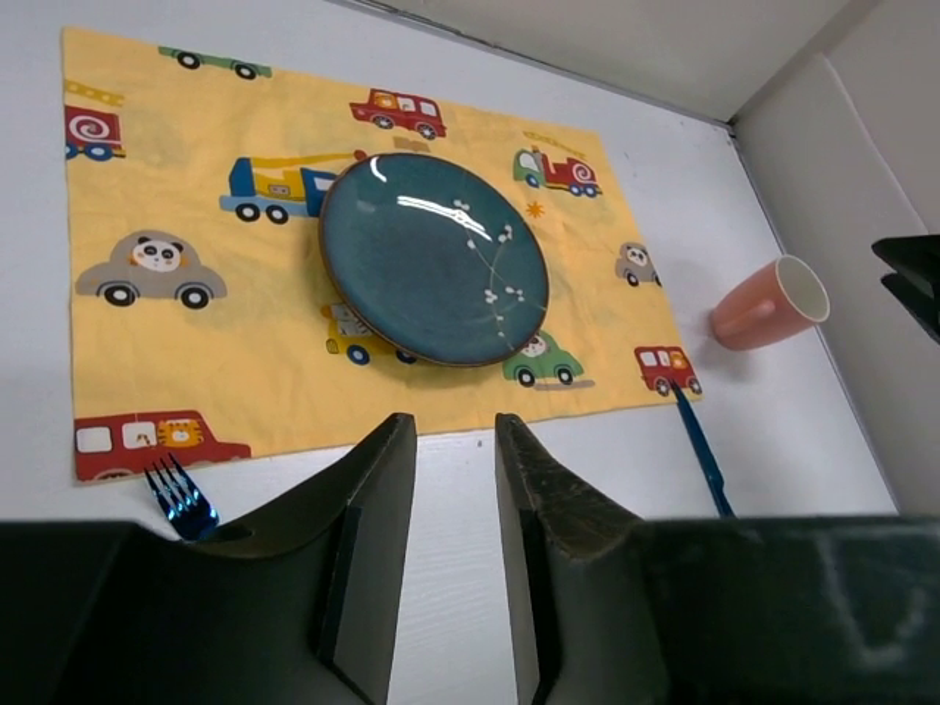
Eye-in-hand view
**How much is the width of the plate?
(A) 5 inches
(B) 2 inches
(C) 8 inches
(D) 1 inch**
(C)

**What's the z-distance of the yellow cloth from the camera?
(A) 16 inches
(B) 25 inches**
(A)

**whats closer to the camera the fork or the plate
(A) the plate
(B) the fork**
(B)

